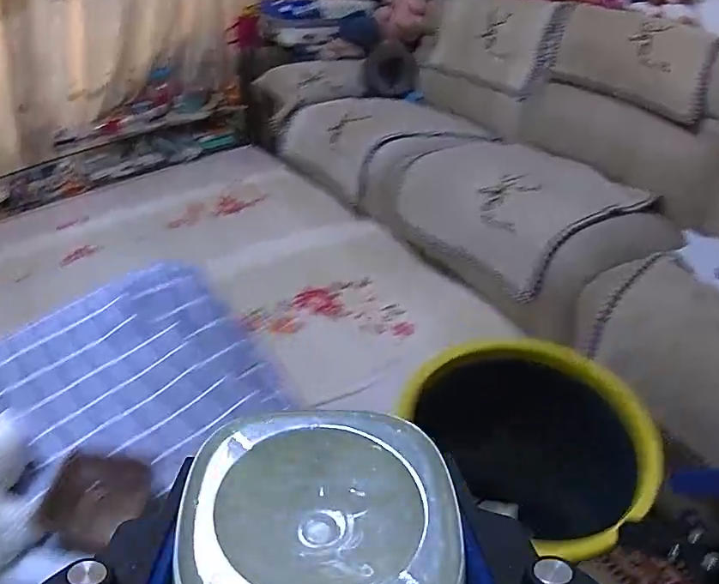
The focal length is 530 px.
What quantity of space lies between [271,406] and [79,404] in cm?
15.1

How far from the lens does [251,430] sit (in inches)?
4.09

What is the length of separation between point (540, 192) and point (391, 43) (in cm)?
128.6

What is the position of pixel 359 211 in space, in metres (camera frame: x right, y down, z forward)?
(0.003, -0.278, 1.811)

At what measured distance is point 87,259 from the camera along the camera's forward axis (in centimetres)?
161.8

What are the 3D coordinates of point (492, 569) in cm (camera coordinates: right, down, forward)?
(2.3, 4.5, 7.7)

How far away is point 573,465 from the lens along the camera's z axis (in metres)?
0.497

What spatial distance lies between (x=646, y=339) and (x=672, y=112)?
79.8cm

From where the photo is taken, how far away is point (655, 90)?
1.319 metres

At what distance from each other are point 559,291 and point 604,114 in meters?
0.741

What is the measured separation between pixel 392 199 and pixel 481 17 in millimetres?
957

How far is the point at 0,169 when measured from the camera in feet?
7.079

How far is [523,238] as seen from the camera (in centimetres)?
117.3

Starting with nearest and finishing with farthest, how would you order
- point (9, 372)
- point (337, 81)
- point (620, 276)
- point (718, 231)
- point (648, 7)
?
point (9, 372) → point (620, 276) → point (718, 231) → point (648, 7) → point (337, 81)

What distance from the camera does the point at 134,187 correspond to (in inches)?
83.48

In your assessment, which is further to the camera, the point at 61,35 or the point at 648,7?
the point at 61,35

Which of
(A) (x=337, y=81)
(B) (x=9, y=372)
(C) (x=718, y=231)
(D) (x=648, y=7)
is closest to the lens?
(B) (x=9, y=372)

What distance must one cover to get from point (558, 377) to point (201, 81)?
2.639 meters

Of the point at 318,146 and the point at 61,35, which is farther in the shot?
the point at 61,35

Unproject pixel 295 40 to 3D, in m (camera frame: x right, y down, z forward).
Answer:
(-0.259, -1.117, 2.142)

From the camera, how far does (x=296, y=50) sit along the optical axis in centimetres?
215.0

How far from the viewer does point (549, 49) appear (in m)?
1.634

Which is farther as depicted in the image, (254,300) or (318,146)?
(318,146)
